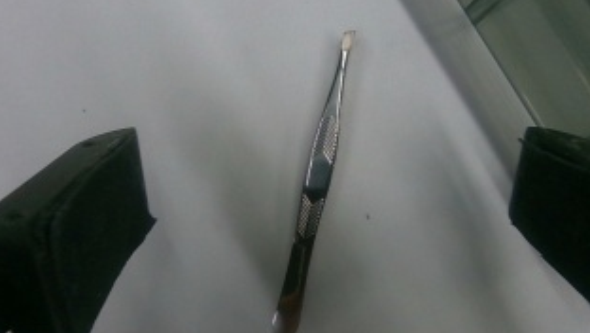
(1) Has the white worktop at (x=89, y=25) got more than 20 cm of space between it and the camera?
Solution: No.
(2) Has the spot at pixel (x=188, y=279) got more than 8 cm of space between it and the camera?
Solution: Yes.
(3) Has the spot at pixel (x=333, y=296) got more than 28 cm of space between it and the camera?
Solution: No.
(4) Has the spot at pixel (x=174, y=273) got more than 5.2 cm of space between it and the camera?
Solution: Yes.
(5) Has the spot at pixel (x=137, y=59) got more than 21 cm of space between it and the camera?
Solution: No.
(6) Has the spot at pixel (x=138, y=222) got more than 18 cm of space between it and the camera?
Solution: No.
